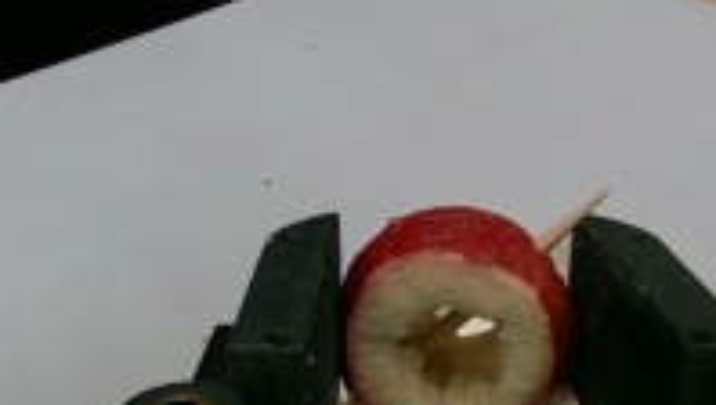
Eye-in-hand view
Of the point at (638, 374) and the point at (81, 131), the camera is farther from the point at (81, 131).
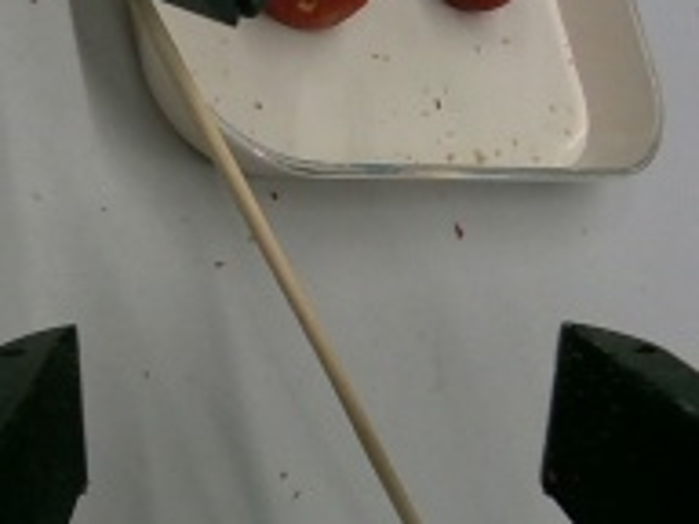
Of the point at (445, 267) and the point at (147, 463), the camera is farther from the point at (445, 267).
